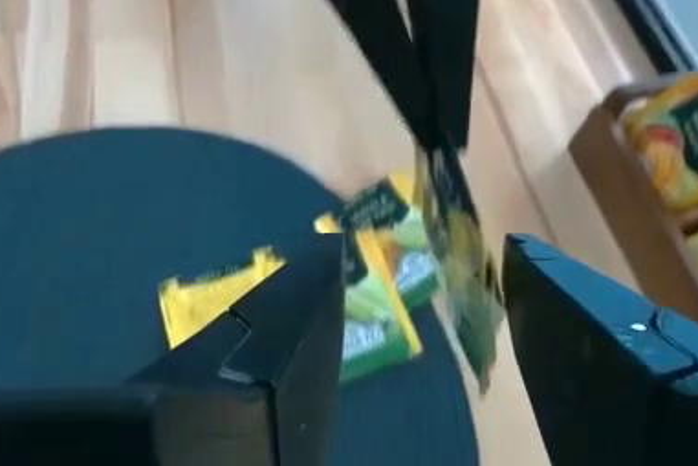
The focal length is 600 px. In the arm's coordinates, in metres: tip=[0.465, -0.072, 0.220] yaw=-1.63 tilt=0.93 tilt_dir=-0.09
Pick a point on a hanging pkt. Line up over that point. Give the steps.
Hanging pkt: pixel (458, 265)
Spot straight below the gripper: (375, 444)
Offset right in the image ≈ 0.007 m
Offset up in the image ≈ 0.007 m
Image right, in the arm's axes = (cos(yaw), sin(yaw)) = (cos(-1.63), sin(-1.63)) = (-0.059, -0.998)
Image up, in the arm's axes = (-sin(yaw), cos(yaw)) = (0.998, -0.059)
Move = offset right × image right + offset up × image up = 0.007 × (-0.059, -0.998) + 0.007 × (0.998, -0.059) = (0.007, -0.007) m
Goal = tip + move = (0.465, -0.072) + (0.007, -0.007) = (0.472, -0.079) m
Length of the move = √(0.007² + (-0.007)²) = 0.010 m
Already lined up (within 0.02 m)? 0.010 < 0.02, so yes
